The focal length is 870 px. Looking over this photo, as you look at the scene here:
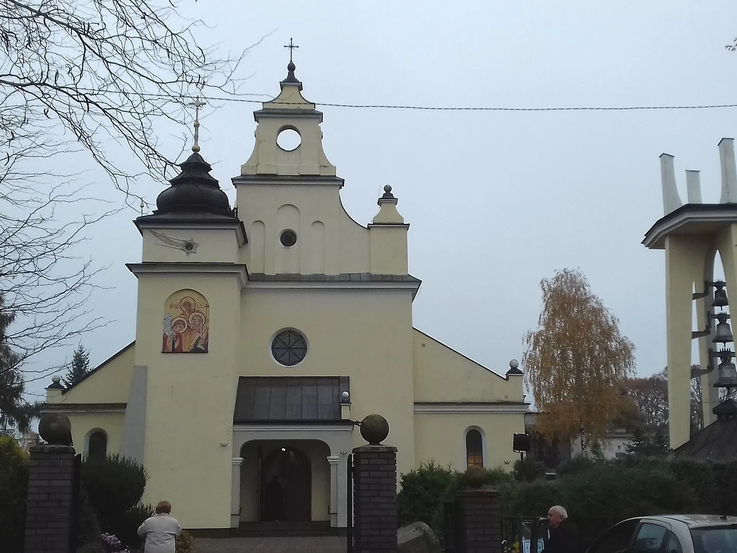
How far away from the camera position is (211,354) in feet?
79.8

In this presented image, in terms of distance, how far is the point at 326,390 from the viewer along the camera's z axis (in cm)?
2581

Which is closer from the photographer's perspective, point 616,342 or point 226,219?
point 226,219

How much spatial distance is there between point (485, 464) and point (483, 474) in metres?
17.5

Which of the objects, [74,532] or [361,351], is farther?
[361,351]

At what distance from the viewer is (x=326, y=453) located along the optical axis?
84.3ft

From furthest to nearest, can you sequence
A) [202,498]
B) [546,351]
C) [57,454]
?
1. [546,351]
2. [202,498]
3. [57,454]

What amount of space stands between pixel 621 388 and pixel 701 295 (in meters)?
17.7

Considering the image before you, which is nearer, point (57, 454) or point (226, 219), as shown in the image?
point (57, 454)

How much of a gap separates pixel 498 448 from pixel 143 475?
1201 centimetres

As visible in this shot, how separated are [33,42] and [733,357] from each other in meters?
22.8

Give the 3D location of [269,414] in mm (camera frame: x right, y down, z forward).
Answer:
(-2814, 3890, 24518)

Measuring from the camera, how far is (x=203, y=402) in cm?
2389

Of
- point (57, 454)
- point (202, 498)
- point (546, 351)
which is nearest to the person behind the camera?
point (57, 454)

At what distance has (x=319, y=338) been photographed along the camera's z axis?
87.6ft

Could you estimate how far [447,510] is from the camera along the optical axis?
10.6m

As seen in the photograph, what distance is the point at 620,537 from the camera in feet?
35.5

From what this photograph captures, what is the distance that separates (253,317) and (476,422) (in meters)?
7.76

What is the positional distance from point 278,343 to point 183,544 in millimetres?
8320

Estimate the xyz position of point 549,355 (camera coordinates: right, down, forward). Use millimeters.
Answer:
(8971, 3926, 42957)

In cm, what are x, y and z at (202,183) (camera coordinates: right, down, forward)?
(-491, -273, 2562)

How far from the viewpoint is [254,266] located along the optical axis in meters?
27.4

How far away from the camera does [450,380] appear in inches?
1100
